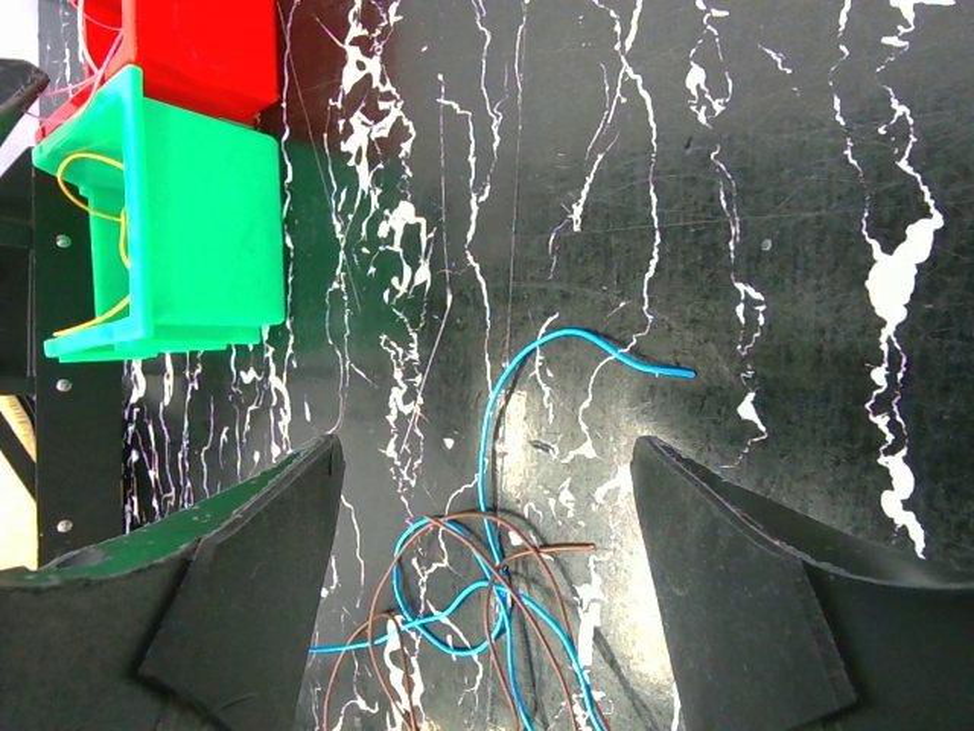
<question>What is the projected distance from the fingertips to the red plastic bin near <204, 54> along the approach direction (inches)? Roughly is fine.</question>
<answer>Roughly 9 inches ahead of the tips.</answer>
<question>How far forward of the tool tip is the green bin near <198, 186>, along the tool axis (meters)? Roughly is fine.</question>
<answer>0.17 meters.</answer>
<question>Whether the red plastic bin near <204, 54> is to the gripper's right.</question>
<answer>No</answer>
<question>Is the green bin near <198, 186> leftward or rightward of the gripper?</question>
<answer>Hmm, left.</answer>
